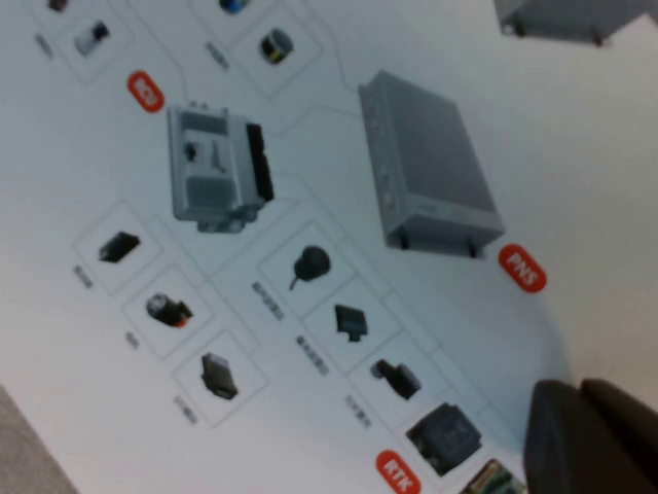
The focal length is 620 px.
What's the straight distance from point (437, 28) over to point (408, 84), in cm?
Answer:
roughly 1.4 cm
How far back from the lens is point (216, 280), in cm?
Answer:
About 14.9 cm.
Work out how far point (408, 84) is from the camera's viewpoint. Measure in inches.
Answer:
The depth is 5.6 in.
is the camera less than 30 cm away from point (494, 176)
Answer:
Yes.
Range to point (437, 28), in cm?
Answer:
Estimated at 14.3 cm.
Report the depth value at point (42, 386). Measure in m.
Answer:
It's roughly 0.155 m from the lens.
